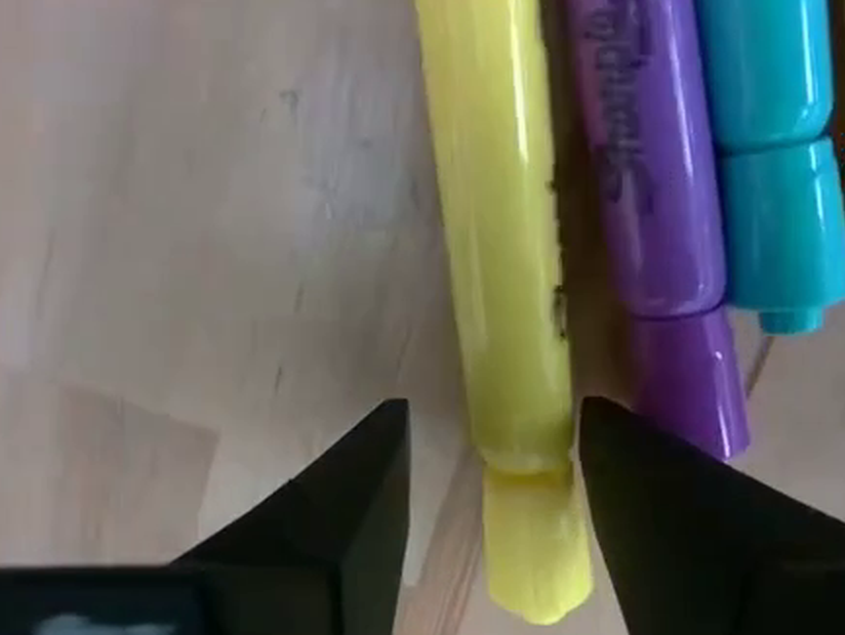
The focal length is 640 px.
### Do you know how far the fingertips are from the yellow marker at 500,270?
3.2 cm

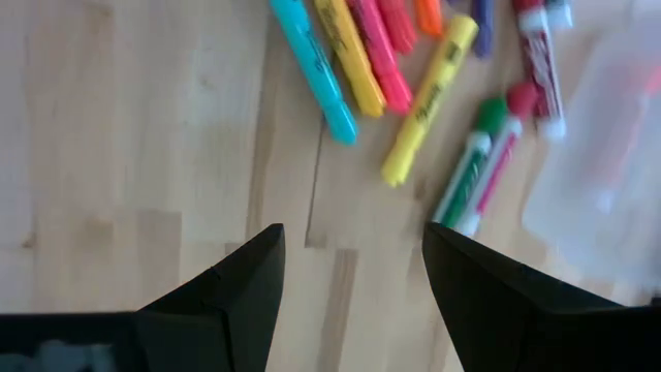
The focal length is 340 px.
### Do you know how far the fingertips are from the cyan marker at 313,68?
13.2 cm

